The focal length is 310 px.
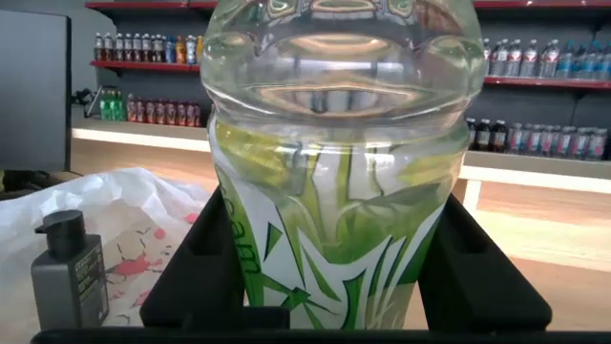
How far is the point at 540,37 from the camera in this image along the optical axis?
1637 millimetres

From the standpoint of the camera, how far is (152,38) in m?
1.931

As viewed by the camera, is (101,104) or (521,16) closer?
(521,16)

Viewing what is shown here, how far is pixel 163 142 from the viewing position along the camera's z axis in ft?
1.706

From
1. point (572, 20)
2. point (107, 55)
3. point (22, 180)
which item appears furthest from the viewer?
point (107, 55)

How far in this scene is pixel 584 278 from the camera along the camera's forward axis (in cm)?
50.7

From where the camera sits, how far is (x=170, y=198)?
16.60 inches

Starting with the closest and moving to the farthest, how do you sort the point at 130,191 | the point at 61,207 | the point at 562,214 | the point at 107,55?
the point at 61,207 < the point at 130,191 < the point at 562,214 < the point at 107,55

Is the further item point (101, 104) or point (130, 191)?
point (101, 104)

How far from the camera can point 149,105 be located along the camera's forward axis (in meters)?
2.023

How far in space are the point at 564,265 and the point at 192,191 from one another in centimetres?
60.6

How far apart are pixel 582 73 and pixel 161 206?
2.030 meters

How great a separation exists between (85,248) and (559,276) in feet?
2.229

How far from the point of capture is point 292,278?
8.1 centimetres

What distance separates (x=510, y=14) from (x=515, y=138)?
66.6 centimetres

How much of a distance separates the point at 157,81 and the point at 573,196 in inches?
87.28

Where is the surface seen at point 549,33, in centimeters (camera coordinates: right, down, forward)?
(127.5, -71.8, 162.2)

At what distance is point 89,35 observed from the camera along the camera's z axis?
82.38 inches

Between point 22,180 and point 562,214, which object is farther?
point 22,180

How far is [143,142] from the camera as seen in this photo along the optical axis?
0.530m

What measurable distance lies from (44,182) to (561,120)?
7.627 ft

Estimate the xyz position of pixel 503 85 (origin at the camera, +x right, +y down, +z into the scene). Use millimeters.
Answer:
(1109, -479, 1737)

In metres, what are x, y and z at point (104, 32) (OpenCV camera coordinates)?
(-1.340, -0.929, 2.064)
